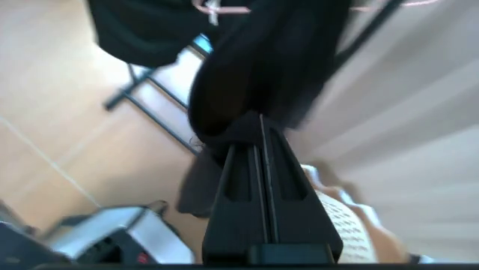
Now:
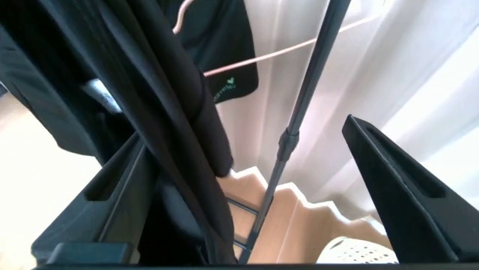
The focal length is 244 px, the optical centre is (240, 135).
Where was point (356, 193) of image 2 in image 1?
[338, 166]
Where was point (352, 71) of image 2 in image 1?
[381, 51]
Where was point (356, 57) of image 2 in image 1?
[391, 39]
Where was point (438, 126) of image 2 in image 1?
[435, 122]
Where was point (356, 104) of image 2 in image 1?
[373, 83]
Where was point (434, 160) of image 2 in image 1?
[418, 149]
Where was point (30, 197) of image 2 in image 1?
[38, 87]
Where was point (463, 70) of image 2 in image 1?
out of view
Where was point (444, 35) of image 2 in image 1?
out of view
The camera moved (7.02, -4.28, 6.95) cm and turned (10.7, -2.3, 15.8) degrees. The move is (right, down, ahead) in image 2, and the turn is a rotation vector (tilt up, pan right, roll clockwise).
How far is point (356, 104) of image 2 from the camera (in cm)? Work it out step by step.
In image 1: (373, 83)
Lens distortion: small
Corrected for the turn = (373, 83) rotated by (-10.7, 2.3, -15.8) degrees = (368, 93)
Shift in x = 368 − 356 = 12 px
Pixels from centre = 368 − 240 = 128 px
Depth = (focal length × move right − pixels from centre × move ahead) ÷ shift = (244 × 7.02 − 128 × 6.95) ÷ 12 = (1712.88 − 889.6) ÷ 12 = 823.28 ÷ 12 = 68.6 cm
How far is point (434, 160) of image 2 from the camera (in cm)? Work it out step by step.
In image 1: (418, 149)
Lens distortion: small
Corrected for the turn = (418, 149) rotated by (-10.7, 2.3, -15.8) degrees = (438, 143)
Shift in y = 143 − 160 = -17 px
Pixels from centre = 143 − 135 = 8 px
Depth = (focal length × move down − pixels from centre × move ahead) ÷ shift = (244 × (-4.28) − 8 × 6.95) ÷ (-17) = (-1044.32 − 55.6) ÷ (-17) = -1099.92 ÷ (-17) = 64.7 cm
